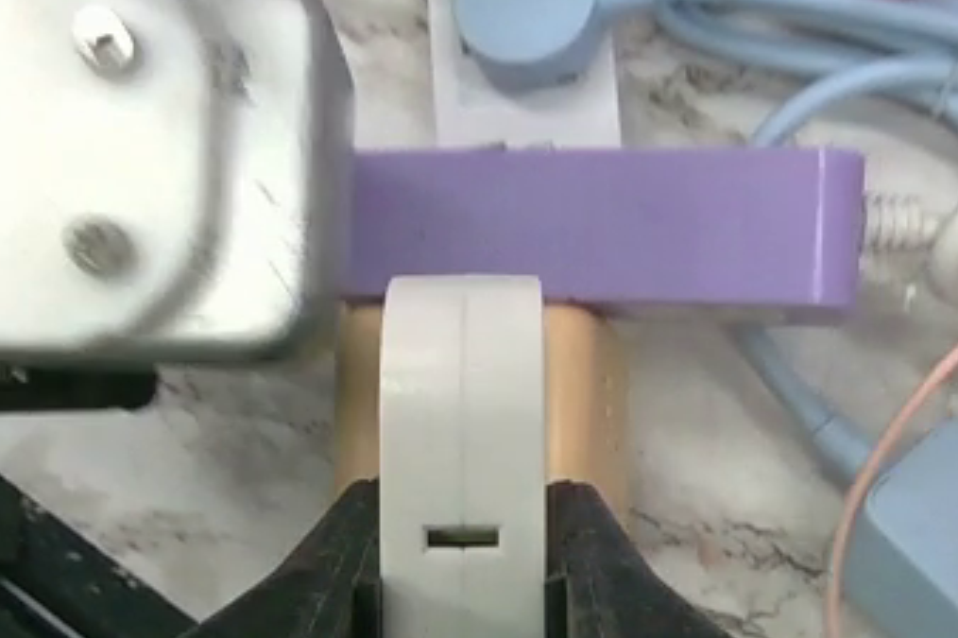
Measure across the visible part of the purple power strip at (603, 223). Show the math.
True span ≈ 3.2 cm
Endpoints: (603, 148), (603, 307)
Apparent span = 307 - 148 = 159 px
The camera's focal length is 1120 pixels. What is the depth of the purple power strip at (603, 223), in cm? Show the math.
Depth = focal length × true span / apparent span = 1120 × 3.2 / 159 = 22.5 cm
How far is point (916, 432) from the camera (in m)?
0.28
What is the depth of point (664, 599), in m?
0.10
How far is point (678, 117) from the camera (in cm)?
30.9
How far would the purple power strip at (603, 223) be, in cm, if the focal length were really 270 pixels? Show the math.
Depth = focal length × true span / apparent span = 270 × 3.2 / 159 = 5.4 cm
